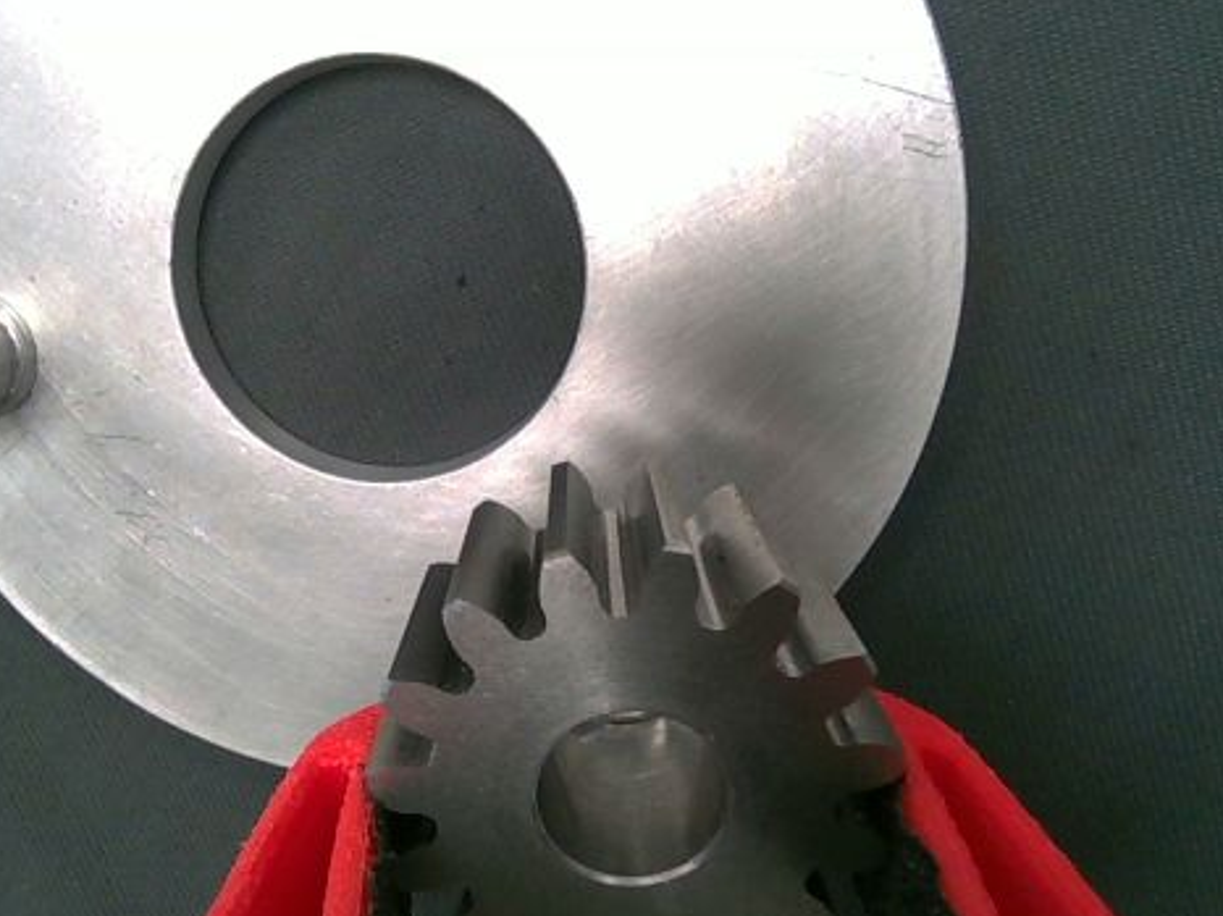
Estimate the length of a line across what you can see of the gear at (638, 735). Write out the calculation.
Real span ≈ 3.6 cm
Endpoints: (394, 664), (847, 796)
Span in the image = sqrt((847 - 394)^2 + (796 - 664)^2) = 472 px
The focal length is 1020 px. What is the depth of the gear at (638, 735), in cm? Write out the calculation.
Depth = focal length * real span / span in the image = 1020 * 3.6 / 472 = 7.8 cm
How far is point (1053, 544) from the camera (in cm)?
12.8
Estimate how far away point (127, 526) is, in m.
0.131
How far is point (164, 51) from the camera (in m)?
0.115
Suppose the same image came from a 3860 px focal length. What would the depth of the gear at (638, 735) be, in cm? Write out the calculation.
Depth = focal length * real span / span in the image = 3860 * 3.6 / 472 = 29.4 cm
